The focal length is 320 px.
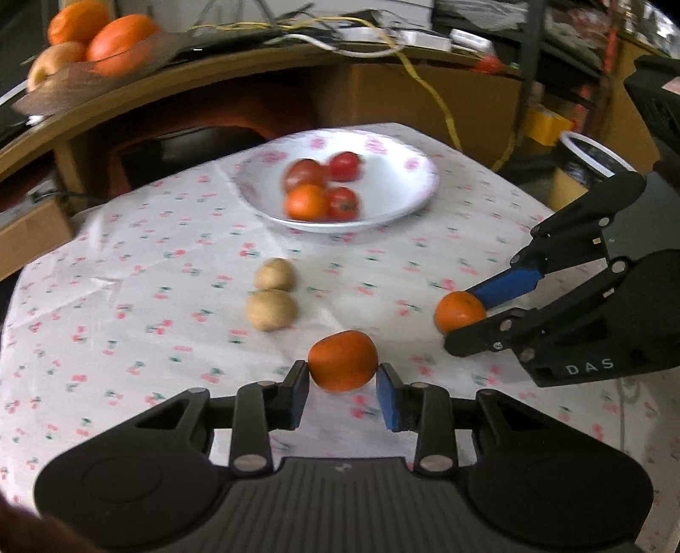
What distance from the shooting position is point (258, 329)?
192mm

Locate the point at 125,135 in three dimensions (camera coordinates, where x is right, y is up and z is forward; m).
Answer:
(-0.303, 0.222, 0.324)

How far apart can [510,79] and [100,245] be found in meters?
0.772

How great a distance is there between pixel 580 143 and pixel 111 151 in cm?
99.1

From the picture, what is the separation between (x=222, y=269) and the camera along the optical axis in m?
0.231

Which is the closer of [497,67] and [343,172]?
[343,172]

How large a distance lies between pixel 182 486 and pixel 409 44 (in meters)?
0.702

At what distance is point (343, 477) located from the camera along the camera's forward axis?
0.054 m

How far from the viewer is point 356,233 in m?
0.259

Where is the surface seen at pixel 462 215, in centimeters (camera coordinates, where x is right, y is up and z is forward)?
(11.3, 7.5, 27.7)

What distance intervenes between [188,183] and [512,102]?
2.205 feet

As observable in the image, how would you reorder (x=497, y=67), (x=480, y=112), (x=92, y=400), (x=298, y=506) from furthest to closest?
(x=480, y=112)
(x=497, y=67)
(x=92, y=400)
(x=298, y=506)

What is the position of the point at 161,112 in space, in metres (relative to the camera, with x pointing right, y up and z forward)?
(-0.270, 0.272, 0.359)

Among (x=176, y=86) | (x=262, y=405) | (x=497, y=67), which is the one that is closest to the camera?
(x=262, y=405)

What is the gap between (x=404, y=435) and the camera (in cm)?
15.3

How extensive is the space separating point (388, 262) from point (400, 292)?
31mm

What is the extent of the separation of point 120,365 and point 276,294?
0.121 meters

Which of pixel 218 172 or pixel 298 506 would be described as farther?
pixel 218 172

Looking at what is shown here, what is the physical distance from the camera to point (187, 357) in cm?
18.1

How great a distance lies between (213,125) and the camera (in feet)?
1.166

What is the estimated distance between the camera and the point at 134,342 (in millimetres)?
184

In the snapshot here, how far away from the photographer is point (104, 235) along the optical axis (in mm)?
262

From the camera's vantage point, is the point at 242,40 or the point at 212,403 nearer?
the point at 212,403
